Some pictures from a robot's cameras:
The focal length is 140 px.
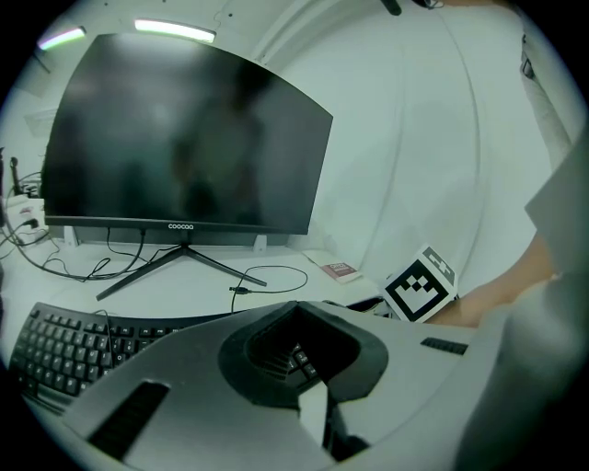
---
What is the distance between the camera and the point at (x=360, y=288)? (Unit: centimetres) 38.9 centimeters from the camera.
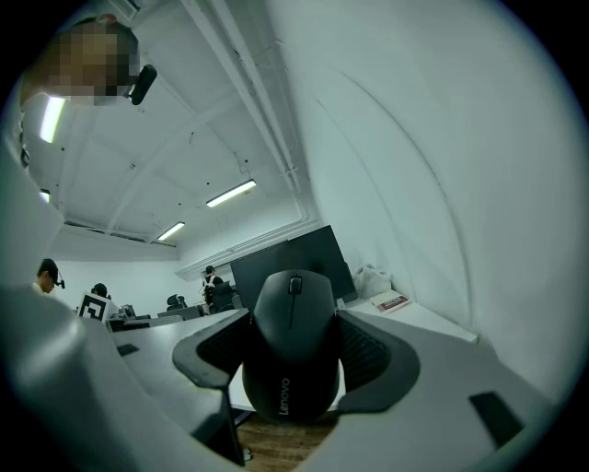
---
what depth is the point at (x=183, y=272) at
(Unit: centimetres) Roughly 385.3 centimeters from the viewpoint.
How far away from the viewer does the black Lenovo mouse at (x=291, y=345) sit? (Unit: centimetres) Around 8.3 centimeters.
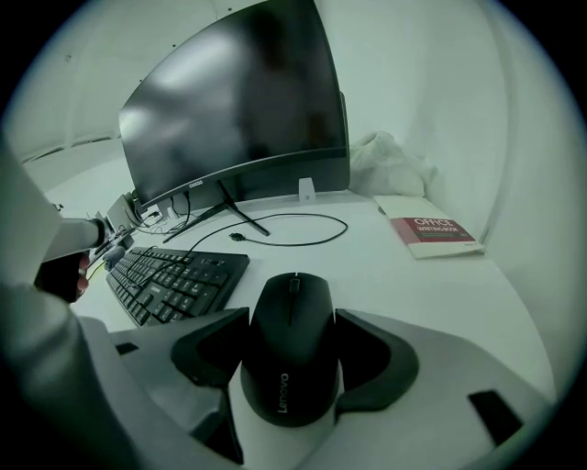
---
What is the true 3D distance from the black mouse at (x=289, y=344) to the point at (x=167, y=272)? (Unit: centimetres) Looks like 18.8 centimeters.
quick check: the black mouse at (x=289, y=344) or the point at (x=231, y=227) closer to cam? I'd say the black mouse at (x=289, y=344).
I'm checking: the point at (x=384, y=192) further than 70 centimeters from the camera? No
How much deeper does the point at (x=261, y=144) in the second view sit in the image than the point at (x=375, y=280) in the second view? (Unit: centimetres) My estimate is 163.7 centimeters.
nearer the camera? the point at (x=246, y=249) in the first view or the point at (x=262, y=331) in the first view That's the point at (x=262, y=331) in the first view.
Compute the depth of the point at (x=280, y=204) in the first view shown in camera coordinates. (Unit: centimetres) Maybe 31.3 centimeters.
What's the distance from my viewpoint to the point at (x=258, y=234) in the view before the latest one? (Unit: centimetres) 351.2 centimeters, roughly.
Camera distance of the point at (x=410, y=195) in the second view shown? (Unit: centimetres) Close to 36.4 centimeters.
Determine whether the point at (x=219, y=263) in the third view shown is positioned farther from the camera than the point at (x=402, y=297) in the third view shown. Yes
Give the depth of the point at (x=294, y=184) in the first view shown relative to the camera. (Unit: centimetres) 31.7 centimeters.
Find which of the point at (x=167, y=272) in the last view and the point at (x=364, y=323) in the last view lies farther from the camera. The point at (x=167, y=272) in the last view, I'd say.
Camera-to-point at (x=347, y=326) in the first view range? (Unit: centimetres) It's about 6.7 centimeters away.
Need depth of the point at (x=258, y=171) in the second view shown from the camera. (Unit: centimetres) It's roughly 296.2 centimeters from the lens.
